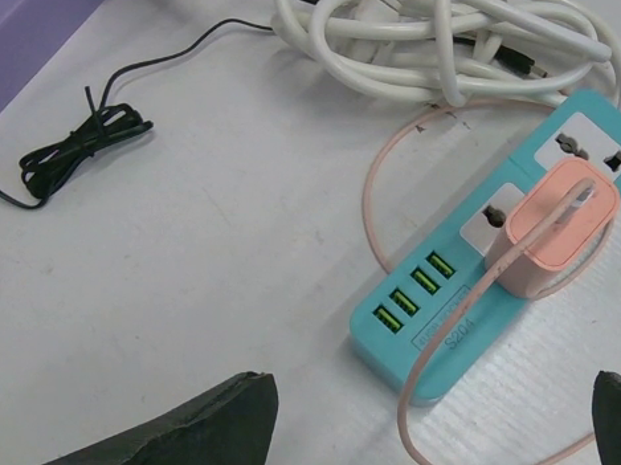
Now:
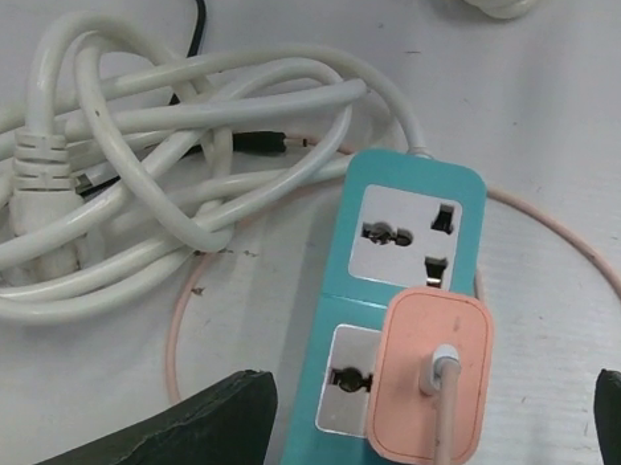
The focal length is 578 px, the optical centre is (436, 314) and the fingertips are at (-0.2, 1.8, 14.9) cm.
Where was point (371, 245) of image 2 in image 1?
[557, 148]
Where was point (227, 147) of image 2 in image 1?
[492, 50]
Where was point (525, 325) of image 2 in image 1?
out of view
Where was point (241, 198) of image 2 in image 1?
[486, 80]
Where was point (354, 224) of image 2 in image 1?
[554, 130]
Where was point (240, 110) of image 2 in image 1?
[525, 19]
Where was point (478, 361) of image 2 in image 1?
[596, 221]
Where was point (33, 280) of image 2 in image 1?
[342, 54]
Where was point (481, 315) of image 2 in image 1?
[613, 197]
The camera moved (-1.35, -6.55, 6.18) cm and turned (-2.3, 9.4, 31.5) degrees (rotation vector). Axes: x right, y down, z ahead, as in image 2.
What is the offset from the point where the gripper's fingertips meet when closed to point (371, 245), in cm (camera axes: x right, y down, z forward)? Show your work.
Same point in image 1: (557, 148)
Lens distortion: small
Corrected for the turn = (557, 148) rotated by (2.3, -9.4, -31.5) degrees = (355, 111)
Disparity in y = 111 - 245 = -134 px
Pixels from centre = 111 - 314 = -203 px
Depth = (focal length * move down - pixels from centre * move ahead) / disparity = (578 * (-6.55) - (-203) * 6.18) / (-134) = (-3785.9 - (-1254.54)) / (-134) = -2531.36 / (-134) = 18.9 cm
Right of the camera = (x - centre x) * depth / focal length = (371 - 436) * 18.9 / 578 = -2.1 cm
Down from the camera = (y - centre y) * depth / focal length = (245 - 314) * 18.9 / 578 = -2.3 cm
Offset = (right, down, depth) - fingertips = (-2.1, -2.3, 18.9) - (-0.2, 1.8, 14.9) = (-1.9, -4.1, 4.0) cm
Would closing now pinch that exact spot? no
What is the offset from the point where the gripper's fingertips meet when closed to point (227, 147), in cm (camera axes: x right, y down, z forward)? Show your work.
Same point in image 1: (492, 50)
Lens distortion: small
Corrected for the turn = (492, 50) rotated by (2.3, -9.4, -31.5) degrees = (244, 53)
Disparity in y = 53 - 147 = -94 px
Pixels from centre = 53 - 314 = -261 px
Depth = (focal length * move down - pixels from centre * move ahead) / disparity = (578 * (-6.55) - (-261) * 6.18) / (-94) = (-3785.9 - (-1612.98)) / (-94) = -2172.92 / (-94) = 23.1 cm
Right of the camera = (x - centre x) * depth / focal length = (227 - 436) * 23.1 / 578 = -8.4 cm
Down from the camera = (y - centre y) * depth / focal length = (147 - 314) * 23.1 / 578 = -6.7 cm
Offset = (right, down, depth) - fingertips = (-8.4, -6.7, 23.1) - (-0.2, 1.8, 14.9) = (-8.2, -8.5, 8.2) cm
Would closing now pinch that exact spot? no
